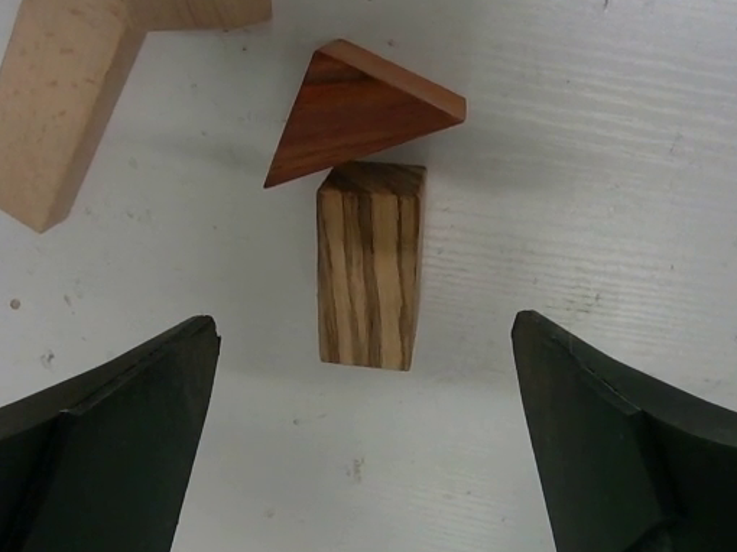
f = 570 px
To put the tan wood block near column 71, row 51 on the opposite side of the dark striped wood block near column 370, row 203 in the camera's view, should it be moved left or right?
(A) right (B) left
A
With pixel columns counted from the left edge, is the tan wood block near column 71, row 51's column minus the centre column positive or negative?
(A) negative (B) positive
A
